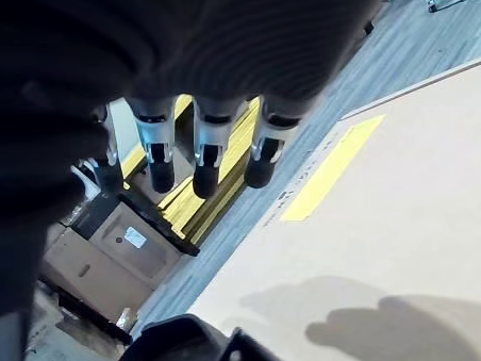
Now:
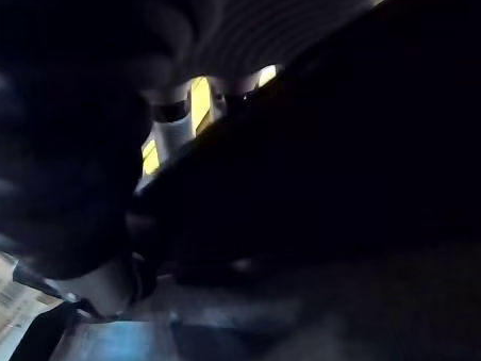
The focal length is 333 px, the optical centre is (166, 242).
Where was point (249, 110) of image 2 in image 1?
moved
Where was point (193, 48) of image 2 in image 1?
on the gripper
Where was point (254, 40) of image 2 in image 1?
on the gripper
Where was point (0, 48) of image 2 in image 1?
on the gripper
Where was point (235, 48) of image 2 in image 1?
on the gripper
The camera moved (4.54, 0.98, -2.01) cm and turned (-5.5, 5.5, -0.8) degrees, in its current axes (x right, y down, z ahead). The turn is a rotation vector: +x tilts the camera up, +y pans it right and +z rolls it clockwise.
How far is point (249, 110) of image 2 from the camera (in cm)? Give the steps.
Match in image 1: it moved, so can't triangulate
Depth by eye ≈ 8.5 cm
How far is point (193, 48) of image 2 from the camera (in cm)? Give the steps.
Match in image 1: it moves with the camera, so can't triangulate
Depth by eye ≈ 6.7 cm
